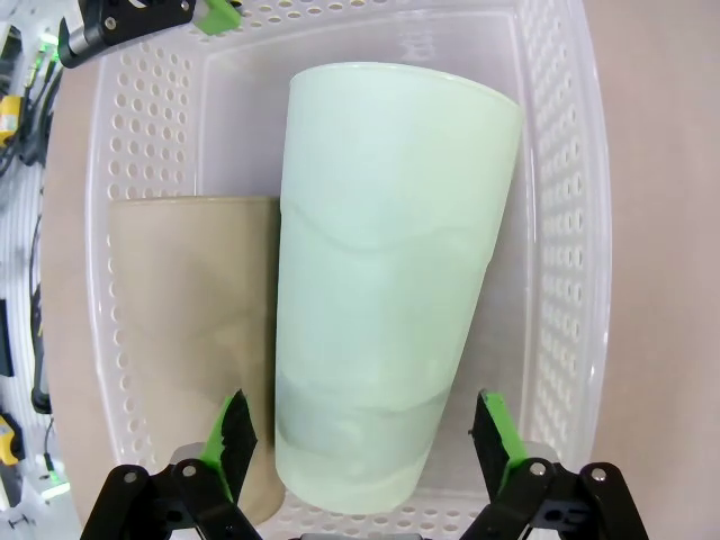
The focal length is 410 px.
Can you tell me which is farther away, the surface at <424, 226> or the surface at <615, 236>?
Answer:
the surface at <615, 236>
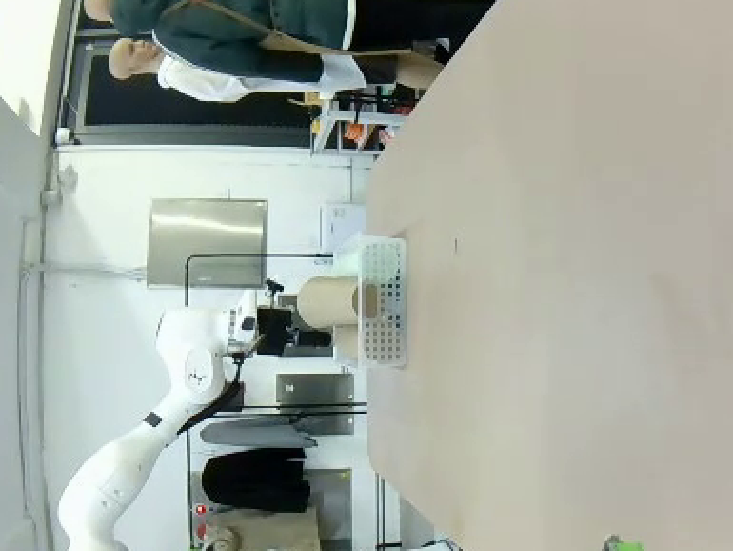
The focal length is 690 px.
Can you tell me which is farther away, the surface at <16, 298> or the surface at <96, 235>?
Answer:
the surface at <96, 235>
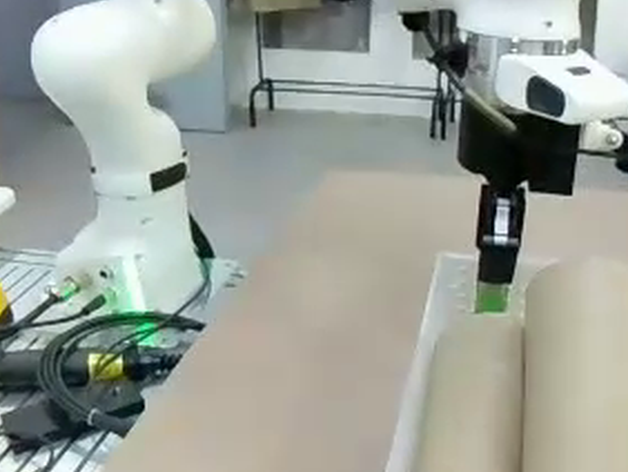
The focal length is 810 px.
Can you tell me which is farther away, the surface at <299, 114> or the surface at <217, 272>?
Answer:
the surface at <299, 114>
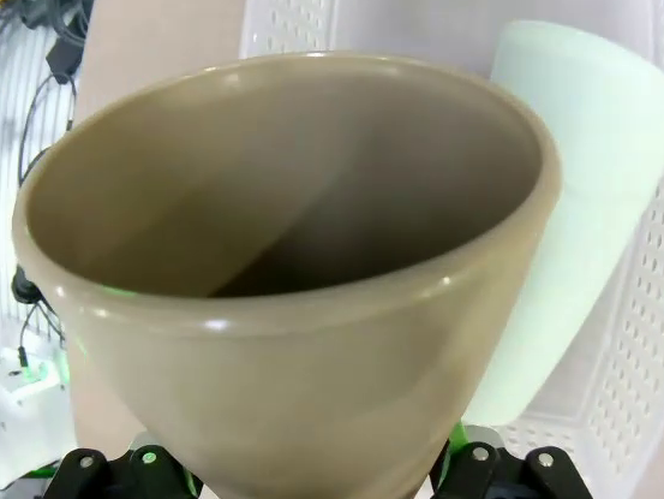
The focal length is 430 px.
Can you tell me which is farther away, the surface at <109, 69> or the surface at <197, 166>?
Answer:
the surface at <109, 69>
